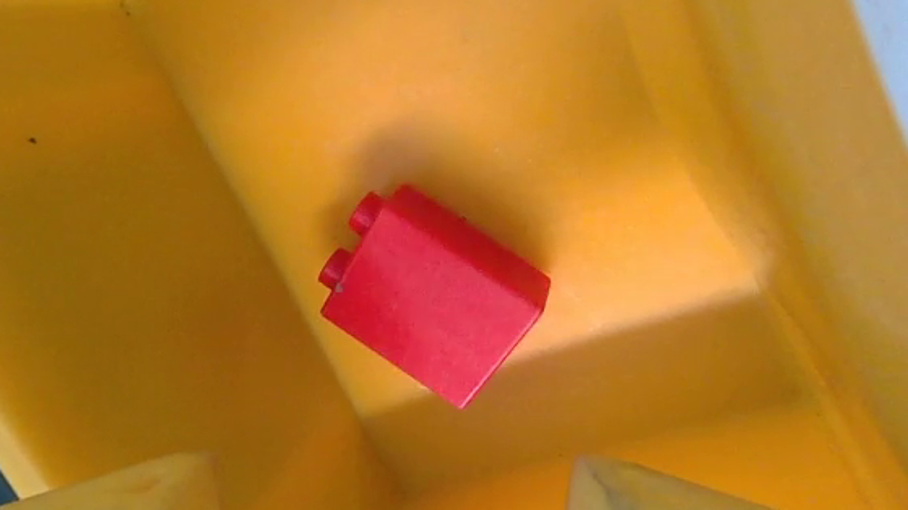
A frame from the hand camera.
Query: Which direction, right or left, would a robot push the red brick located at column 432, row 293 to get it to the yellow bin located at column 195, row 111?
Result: Left.
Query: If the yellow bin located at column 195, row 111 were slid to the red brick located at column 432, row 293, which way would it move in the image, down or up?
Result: Down.
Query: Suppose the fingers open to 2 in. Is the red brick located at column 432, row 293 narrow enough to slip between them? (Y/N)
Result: Y.
